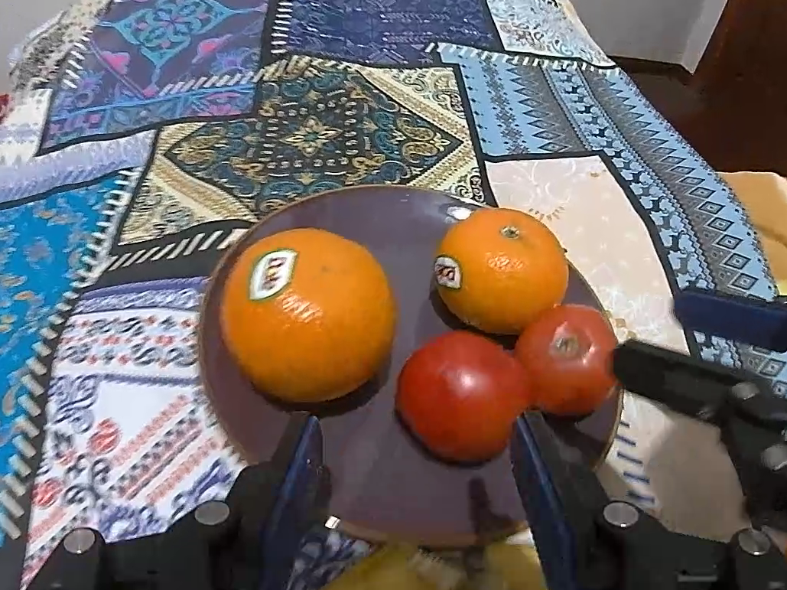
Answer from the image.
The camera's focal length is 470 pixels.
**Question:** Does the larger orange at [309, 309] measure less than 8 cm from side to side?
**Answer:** yes

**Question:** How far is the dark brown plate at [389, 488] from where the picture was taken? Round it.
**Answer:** 17 cm

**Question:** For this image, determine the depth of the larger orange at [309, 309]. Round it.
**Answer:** 15 cm

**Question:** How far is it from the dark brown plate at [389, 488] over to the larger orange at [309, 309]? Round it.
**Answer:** 7 cm

